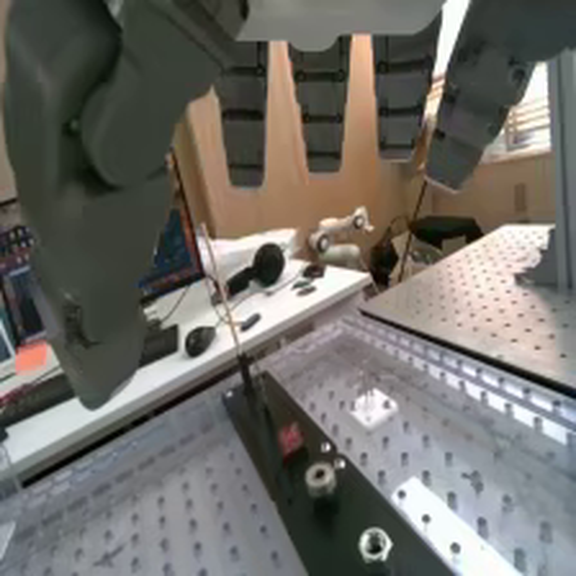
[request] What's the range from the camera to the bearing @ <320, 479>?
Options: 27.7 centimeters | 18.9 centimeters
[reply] 27.7 centimeters
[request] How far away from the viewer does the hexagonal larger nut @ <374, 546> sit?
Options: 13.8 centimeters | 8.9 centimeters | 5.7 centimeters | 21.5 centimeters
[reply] 21.5 centimeters
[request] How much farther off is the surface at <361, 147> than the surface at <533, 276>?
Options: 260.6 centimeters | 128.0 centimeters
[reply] 260.6 centimeters
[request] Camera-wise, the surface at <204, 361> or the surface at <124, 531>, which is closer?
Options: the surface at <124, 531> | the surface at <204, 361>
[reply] the surface at <124, 531>
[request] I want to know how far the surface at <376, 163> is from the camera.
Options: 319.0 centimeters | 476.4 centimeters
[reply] 319.0 centimeters
